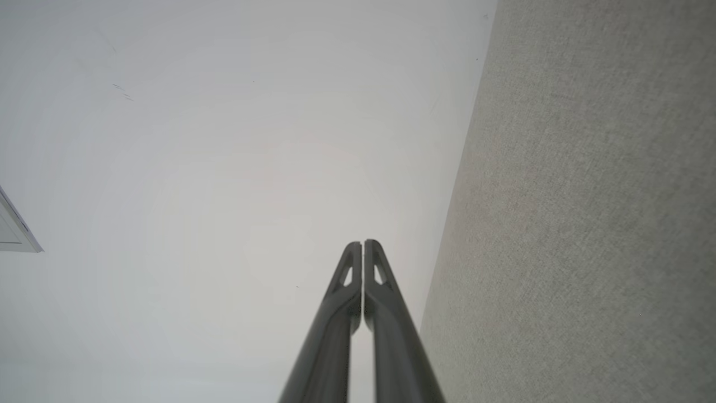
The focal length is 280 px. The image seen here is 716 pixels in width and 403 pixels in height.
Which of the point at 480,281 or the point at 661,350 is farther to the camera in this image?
the point at 480,281

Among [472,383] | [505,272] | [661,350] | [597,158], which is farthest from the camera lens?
[472,383]

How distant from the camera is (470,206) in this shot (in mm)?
348

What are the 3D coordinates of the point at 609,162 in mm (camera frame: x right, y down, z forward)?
(143, -22, 153)

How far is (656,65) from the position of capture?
126 mm

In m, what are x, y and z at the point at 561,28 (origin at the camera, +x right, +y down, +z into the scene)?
(0.148, -0.125, 0.194)

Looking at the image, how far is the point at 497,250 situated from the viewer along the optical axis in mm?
270

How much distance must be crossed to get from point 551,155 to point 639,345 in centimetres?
12.6

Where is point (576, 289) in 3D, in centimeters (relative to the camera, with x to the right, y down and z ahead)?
(14.0, 5.6, 17.2)

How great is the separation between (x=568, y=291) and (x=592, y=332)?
0.088 feet

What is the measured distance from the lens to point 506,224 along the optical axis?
0.255 m

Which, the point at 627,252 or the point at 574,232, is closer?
the point at 627,252

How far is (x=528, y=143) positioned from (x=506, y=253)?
99mm

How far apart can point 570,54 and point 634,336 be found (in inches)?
6.98

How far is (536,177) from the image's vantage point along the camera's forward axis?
0.215 meters

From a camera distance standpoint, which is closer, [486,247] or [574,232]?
[574,232]

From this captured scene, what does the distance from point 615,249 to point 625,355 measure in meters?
0.056

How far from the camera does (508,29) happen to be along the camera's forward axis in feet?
0.907

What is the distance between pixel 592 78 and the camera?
0.543 ft

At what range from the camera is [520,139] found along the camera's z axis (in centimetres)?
24.1

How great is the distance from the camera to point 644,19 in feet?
0.430

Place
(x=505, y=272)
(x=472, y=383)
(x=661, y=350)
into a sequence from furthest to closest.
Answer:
(x=472, y=383) > (x=505, y=272) > (x=661, y=350)

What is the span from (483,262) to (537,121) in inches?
6.02
